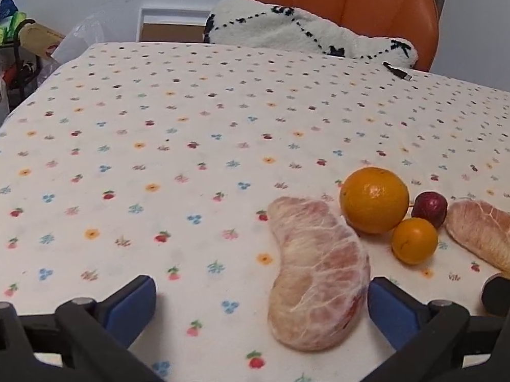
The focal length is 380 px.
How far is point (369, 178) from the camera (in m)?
0.199
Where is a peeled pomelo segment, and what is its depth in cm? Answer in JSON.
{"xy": [316, 274], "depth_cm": 16.0}
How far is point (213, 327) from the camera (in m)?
0.152
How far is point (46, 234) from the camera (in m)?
0.175
